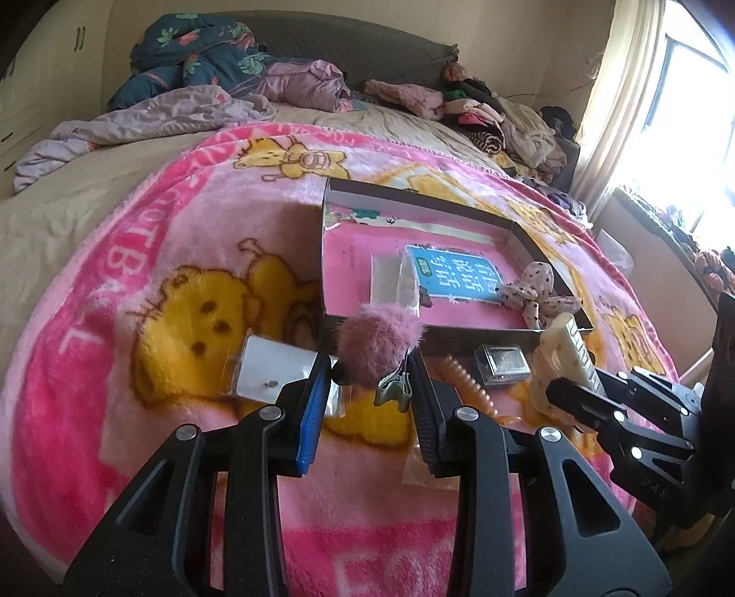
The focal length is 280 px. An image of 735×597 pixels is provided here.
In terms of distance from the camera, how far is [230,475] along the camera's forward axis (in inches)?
2.06

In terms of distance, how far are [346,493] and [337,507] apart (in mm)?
10

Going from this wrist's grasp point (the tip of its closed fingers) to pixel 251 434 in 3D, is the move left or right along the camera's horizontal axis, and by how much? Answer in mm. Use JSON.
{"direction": "left", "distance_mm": 32}

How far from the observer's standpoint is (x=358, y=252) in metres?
0.292

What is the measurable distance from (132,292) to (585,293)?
0.621 metres

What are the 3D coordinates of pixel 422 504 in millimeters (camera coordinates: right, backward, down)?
(35, -141, 134)

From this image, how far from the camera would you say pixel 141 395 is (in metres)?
0.133

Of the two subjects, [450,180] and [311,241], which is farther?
[450,180]

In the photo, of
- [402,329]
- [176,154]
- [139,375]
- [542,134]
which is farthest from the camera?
[542,134]

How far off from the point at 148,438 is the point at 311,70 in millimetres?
1307

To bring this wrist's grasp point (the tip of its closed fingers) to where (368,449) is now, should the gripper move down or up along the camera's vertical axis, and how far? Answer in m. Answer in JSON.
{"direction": "down", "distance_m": 0.064}

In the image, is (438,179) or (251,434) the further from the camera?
(438,179)

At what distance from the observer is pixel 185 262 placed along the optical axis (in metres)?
0.228

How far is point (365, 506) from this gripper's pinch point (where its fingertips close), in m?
0.093

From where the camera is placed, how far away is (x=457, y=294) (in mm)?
280

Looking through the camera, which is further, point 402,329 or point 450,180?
point 450,180

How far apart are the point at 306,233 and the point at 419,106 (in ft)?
4.953

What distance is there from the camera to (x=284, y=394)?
9.1cm

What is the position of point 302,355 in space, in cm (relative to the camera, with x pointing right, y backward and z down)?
(-4.1, -17.6, 4.0)

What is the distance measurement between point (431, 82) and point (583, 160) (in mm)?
1196

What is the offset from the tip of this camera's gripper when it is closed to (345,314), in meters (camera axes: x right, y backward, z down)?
(-0.018, -0.101, -0.017)

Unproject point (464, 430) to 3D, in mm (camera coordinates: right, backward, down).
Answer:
(28, -72, 40)

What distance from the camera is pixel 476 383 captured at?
0.639ft

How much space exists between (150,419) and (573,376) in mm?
257

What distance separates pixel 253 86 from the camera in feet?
2.853

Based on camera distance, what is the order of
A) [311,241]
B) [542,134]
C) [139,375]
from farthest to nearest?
[542,134]
[311,241]
[139,375]

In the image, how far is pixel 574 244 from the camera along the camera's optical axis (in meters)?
0.542
